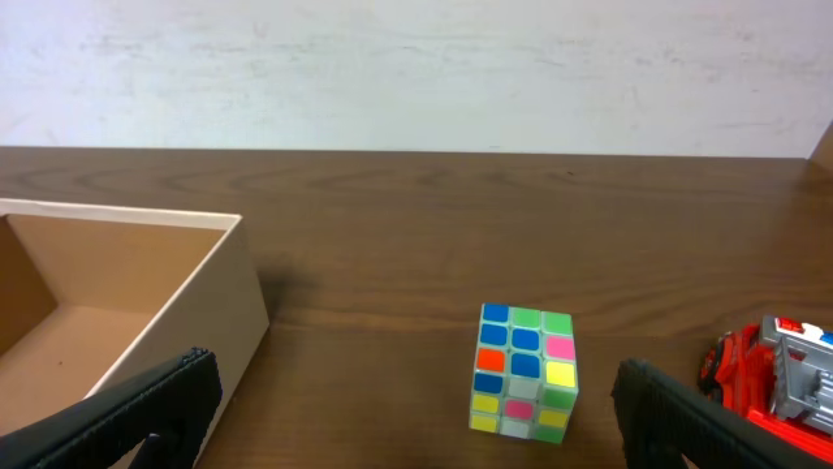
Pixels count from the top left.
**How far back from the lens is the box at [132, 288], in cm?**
about 32 cm

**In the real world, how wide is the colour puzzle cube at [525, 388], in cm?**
about 6 cm

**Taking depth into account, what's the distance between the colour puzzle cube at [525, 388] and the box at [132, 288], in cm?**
about 29 cm

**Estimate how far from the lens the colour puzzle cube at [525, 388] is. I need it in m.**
about 0.23 m

